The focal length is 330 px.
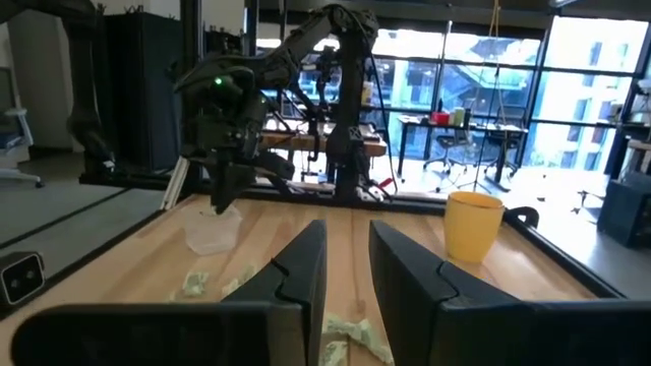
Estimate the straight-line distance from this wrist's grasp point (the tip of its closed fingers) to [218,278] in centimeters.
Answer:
38.9

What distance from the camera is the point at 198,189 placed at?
30.71 inches

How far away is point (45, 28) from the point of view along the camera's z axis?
3.50m

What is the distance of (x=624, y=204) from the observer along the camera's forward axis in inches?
115.37

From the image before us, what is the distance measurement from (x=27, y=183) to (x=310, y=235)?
4190mm

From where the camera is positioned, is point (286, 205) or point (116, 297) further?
point (286, 205)

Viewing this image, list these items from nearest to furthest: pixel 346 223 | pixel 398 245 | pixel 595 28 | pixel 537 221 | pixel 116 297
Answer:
pixel 398 245
pixel 116 297
pixel 346 223
pixel 537 221
pixel 595 28

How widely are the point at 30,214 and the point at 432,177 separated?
12.822 ft

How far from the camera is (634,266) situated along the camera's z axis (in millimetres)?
2500

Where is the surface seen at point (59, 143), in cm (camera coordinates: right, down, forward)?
(-302.7, -42.3, 376.6)

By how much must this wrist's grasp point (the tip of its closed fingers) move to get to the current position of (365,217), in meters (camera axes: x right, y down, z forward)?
(0.081, 0.060, 0.608)

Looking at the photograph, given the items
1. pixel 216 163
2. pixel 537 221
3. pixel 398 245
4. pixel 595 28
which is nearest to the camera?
pixel 398 245

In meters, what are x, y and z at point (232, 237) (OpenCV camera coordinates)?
(-0.148, 0.092, 0.539)

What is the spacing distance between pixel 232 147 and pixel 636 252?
11.876ft

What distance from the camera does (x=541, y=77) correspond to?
13.529ft

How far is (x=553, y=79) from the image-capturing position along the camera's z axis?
4111 mm

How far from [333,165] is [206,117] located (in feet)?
1.20

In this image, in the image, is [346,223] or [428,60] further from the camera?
[428,60]

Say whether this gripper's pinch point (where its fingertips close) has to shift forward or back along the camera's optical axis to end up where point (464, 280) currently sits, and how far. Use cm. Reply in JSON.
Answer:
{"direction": "back", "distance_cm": 4.1}

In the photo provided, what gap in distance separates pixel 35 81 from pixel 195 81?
4410 mm

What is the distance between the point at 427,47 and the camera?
417.8cm

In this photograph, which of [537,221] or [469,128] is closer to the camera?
[537,221]

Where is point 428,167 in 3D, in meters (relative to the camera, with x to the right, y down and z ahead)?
(1.390, -0.179, 4.372)

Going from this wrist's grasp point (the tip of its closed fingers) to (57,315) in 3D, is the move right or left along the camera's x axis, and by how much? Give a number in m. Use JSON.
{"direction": "left", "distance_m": 0.038}

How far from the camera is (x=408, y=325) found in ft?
0.25

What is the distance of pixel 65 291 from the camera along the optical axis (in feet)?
1.30

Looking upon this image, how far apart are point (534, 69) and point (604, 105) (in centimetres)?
96.8
